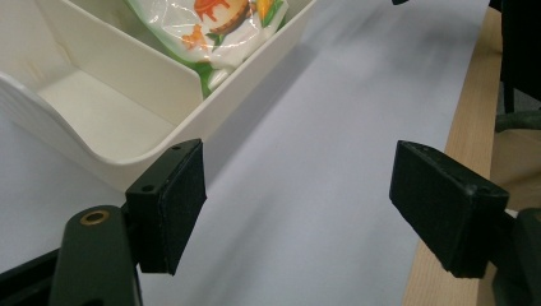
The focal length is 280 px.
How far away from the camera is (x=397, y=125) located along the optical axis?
236 mm

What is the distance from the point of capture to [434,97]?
0.26 metres

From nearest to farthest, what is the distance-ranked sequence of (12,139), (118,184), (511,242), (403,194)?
(511,242), (403,194), (118,184), (12,139)

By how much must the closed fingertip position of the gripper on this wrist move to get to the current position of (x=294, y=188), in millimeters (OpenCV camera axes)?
(6, 22, 77)

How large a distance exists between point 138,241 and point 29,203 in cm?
13.4

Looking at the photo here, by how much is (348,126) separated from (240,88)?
96 mm

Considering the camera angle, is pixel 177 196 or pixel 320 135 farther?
pixel 320 135

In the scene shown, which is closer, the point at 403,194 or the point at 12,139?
the point at 403,194

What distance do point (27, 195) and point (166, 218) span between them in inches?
5.65

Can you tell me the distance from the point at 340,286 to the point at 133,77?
180 millimetres

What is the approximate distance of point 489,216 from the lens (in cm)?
6.8

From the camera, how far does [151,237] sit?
0.07 m

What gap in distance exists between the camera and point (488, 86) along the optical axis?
0.31 metres

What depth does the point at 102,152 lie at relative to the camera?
17.7cm

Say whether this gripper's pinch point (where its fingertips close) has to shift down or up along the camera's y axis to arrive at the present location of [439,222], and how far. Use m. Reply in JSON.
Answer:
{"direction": "down", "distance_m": 0.018}

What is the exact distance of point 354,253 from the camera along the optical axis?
17.2 cm

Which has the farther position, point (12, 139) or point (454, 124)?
point (454, 124)

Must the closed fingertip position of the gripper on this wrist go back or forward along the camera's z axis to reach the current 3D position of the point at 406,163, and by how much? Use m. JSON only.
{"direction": "back", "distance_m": 0.019}

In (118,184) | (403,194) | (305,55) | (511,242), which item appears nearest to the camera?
(511,242)

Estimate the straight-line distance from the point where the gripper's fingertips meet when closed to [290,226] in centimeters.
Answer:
7.7

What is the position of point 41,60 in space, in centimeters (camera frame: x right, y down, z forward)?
(-15.9, -6.5, 19.1)

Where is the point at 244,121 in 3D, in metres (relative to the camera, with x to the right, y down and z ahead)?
(-0.020, -0.024, 0.210)

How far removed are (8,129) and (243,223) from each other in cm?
16.1

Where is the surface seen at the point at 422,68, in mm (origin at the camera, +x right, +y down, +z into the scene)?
(158, -88, 285)

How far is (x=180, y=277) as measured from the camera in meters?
0.15

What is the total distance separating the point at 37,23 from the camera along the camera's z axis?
0.18 meters

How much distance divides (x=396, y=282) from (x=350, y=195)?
5.9 cm
